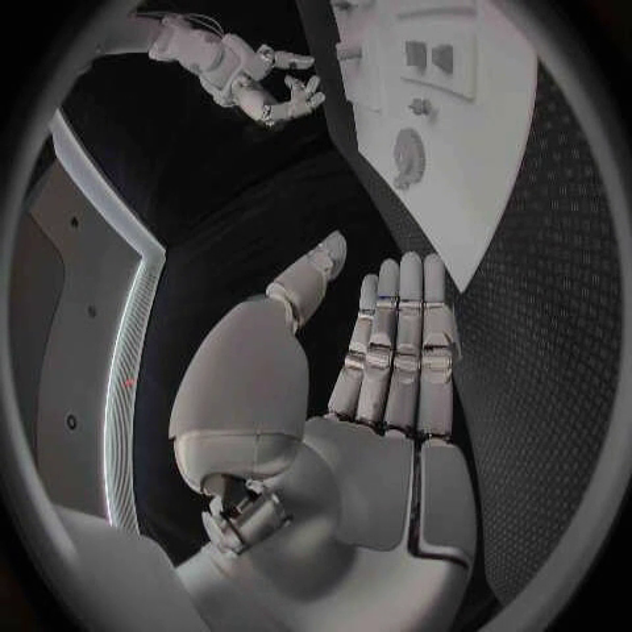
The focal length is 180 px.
In this image, the depth of the spot at <271, 217> is roughly 127.7 centimeters.
Seen from the camera, the spot at <184, 312> lies at a depth of 120.3 centimeters.
The distance from the camera to the spot at <163, 344> exceeds that to the spot at <462, 278> by 96.9 centimeters.
Going straight from the spot at <462, 278> to the spot at <184, 312> covers 160.1 centimeters.
From the lens, the spot at <395, 128> is about 21.0 centimeters away.
The range from the camera to the spot at <278, 246> is 114.2 centimeters.
The spot at <229, 266> sits 122.5 centimeters from the camera.
